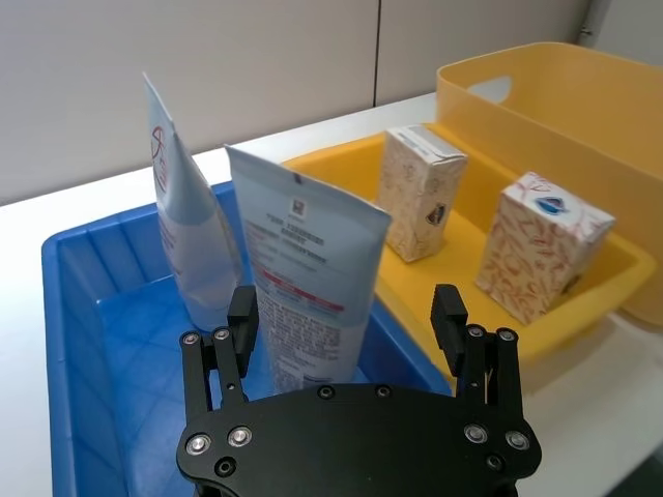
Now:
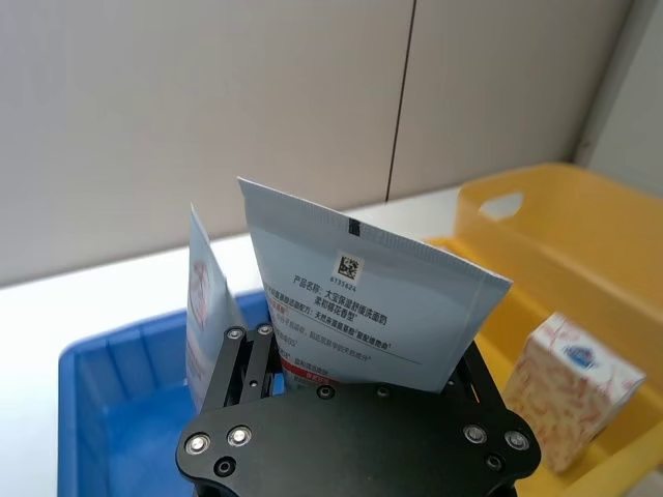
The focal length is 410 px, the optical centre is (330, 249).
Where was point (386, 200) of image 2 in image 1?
[374, 104]
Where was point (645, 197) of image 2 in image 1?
[639, 62]
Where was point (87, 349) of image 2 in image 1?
[68, 236]
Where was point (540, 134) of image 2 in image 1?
[537, 24]
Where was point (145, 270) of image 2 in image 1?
[128, 179]
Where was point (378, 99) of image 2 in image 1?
out of view
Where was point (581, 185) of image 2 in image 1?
[572, 60]
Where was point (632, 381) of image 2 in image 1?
[599, 223]
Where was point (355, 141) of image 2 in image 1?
[334, 35]
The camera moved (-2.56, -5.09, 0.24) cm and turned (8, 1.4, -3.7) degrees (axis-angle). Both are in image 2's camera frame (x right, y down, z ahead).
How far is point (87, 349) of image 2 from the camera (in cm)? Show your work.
Same point in image 1: (68, 236)
Lens distortion: small
Corrected for the turn = (68, 236) rotated by (-8, -1.4, 3.7) degrees = (53, 276)
Shift in y = 276 - 349 = -73 px
Pixels from centre = 276 - 249 = 27 px
Depth = (focal length * move down - pixels from centre * move ahead) / shift = (410 * (-5.09) - 27 * 0.24) / (-73) = (-2086.9 - 6.48) / (-73) = -2093.38 / (-73) = 28.7 cm
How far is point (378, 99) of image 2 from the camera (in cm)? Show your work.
Same point in image 1: out of view, so can't triangulate
Depth by eye ~ 50.4 cm
